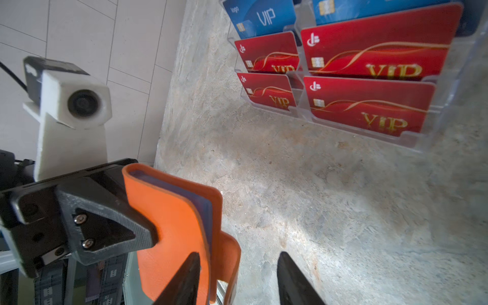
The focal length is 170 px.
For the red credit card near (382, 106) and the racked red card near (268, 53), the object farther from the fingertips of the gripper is the racked red card.
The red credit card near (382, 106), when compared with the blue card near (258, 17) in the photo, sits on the right.
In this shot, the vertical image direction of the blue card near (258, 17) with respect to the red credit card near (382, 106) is up.
